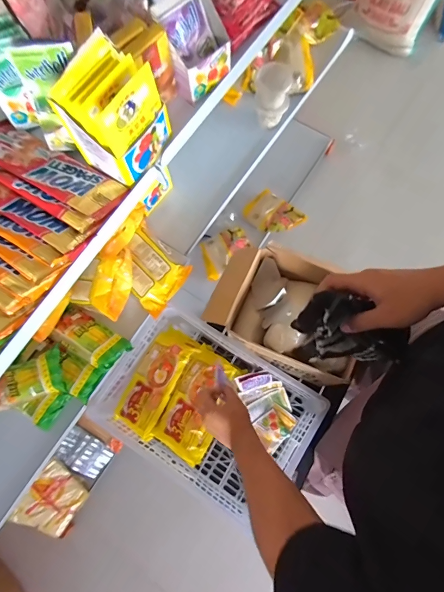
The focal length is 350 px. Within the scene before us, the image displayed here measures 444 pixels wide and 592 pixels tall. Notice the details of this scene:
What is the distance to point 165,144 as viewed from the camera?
52.1 centimetres

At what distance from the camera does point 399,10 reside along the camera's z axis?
1.480 meters

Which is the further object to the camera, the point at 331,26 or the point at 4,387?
the point at 331,26

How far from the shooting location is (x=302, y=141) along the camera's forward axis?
160.9cm

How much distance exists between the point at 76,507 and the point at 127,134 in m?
1.128

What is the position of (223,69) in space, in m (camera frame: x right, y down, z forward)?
(0.002, -0.349, 0.535)

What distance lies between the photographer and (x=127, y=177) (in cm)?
48.7

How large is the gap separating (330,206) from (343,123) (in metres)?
0.503

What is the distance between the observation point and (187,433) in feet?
2.581

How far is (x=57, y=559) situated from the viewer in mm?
1394

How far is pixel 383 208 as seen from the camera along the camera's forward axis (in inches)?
90.37

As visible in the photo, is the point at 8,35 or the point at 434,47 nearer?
the point at 8,35

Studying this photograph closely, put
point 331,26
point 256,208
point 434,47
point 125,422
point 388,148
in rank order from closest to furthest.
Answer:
point 125,422, point 331,26, point 256,208, point 434,47, point 388,148

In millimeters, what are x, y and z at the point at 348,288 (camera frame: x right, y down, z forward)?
(146, -8, 398)

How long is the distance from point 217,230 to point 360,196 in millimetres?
1375

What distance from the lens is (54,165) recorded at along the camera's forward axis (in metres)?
0.515

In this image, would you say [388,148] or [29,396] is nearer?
[29,396]

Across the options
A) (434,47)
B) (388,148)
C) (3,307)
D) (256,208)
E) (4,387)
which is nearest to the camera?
(3,307)

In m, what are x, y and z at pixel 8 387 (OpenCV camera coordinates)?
(-0.433, 0.185, 0.702)

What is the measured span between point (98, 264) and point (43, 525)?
33.71 inches

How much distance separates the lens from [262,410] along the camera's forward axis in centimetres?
84.6

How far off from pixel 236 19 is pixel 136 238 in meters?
0.447

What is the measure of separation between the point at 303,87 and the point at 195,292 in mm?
724
